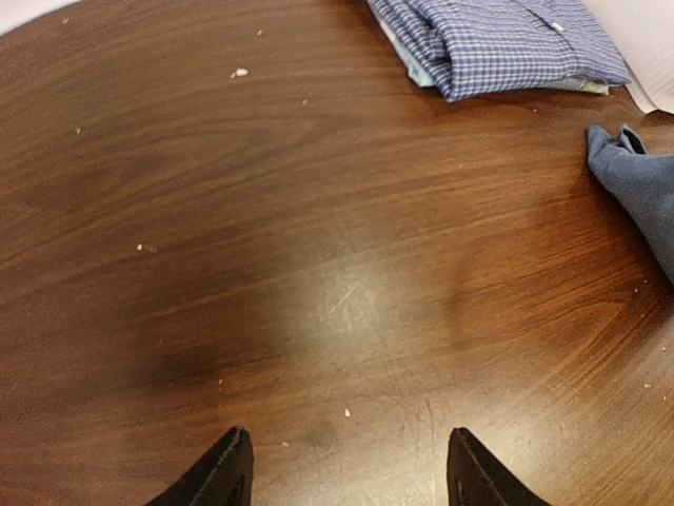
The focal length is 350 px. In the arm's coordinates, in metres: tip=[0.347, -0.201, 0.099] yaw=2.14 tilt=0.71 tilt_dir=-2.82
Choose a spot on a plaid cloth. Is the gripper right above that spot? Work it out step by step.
Plaid cloth: pixel (478, 46)
Where the gripper would land: (313, 404)
Offset right in the image: about 0.101 m
Offset up in the image: about 0.232 m
Image right, in the arm's axes = (cos(yaw), sin(yaw)) = (cos(2.14), sin(2.14)) = (-0.539, 0.842)
Image up, in the arm's axes = (-sin(yaw), cos(yaw)) = (-0.842, -0.539)
Move = offset right * image right + offset up * image up = 0.101 * (-0.539, 0.842) + 0.232 * (-0.842, -0.539) = (-0.250, -0.040) m
Goal = tip + move = (0.347, -0.201) + (-0.250, -0.040) = (0.097, -0.241) m
Distance to move = sqrt((-0.250)^2 + (-0.040)^2) = 0.253 m
Lined up (within 0.02 m)? 0.253 >= 0.02, so no
